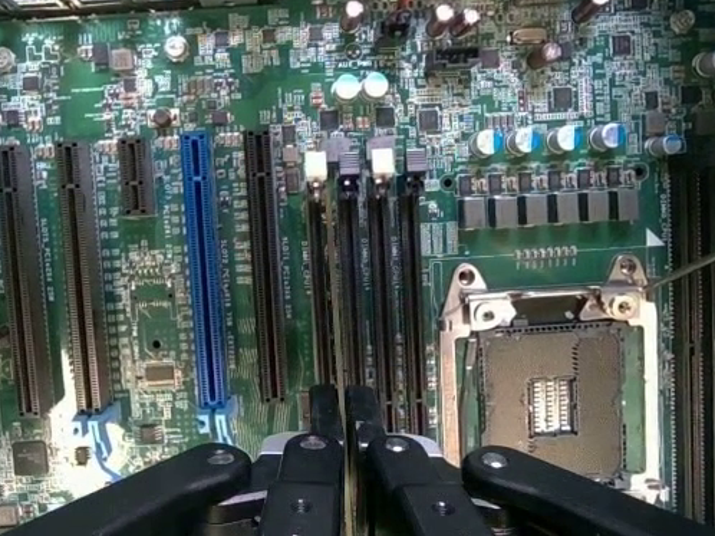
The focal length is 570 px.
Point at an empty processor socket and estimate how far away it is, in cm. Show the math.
Position in the image: (550, 391)
Opposite edges: (480, 402), (620, 402)
Apparent span = 620 - 480 = 140 px
Real span ~ 5.0 cm
Distance = focal length * real span / apparent span = 570 * 5.0 / 140 = 20.4 cm
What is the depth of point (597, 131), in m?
0.187
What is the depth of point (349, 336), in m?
0.193
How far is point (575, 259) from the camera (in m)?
0.194
